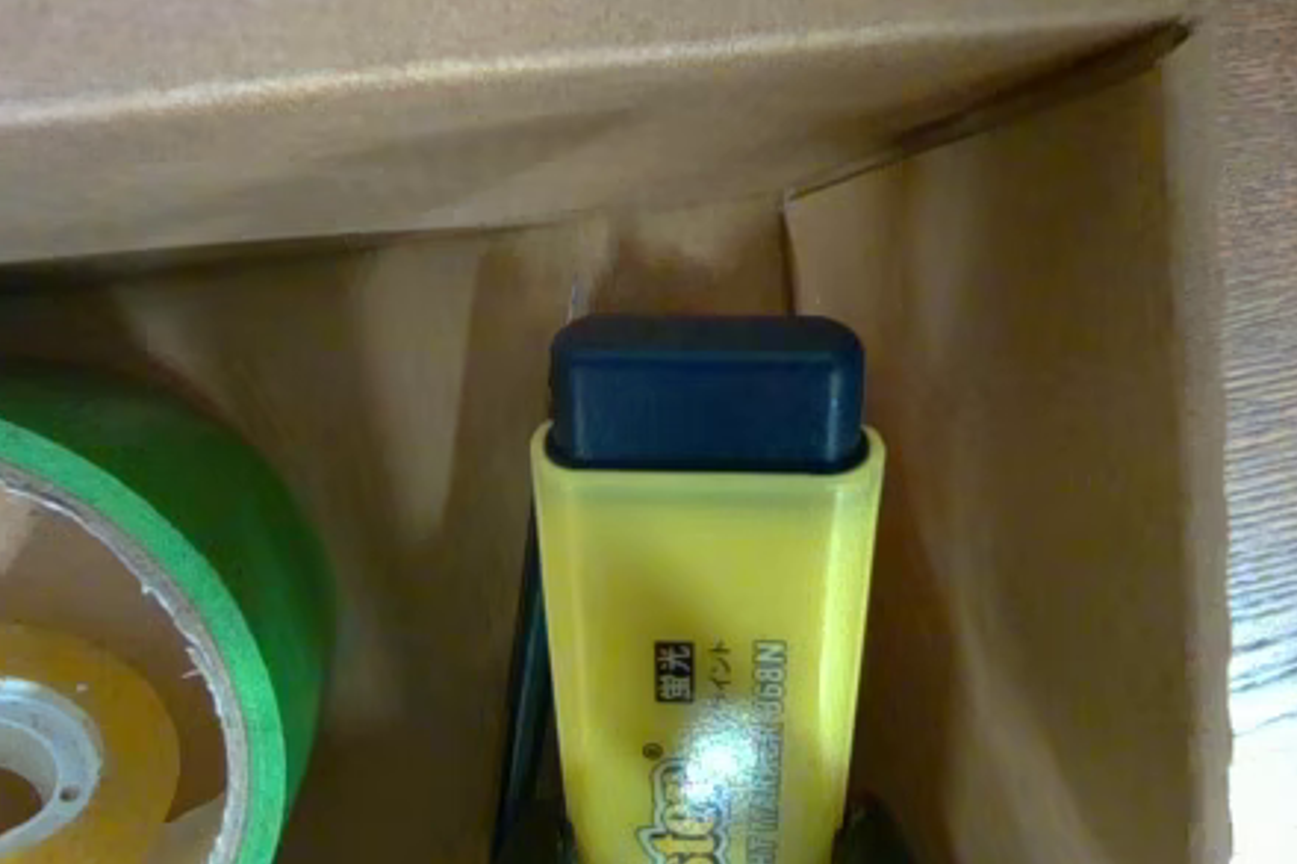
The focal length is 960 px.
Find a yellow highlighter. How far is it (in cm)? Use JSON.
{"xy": [703, 455], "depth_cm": 7.2}
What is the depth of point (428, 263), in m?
0.16
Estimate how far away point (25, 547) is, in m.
0.15
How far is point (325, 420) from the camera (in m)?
0.16
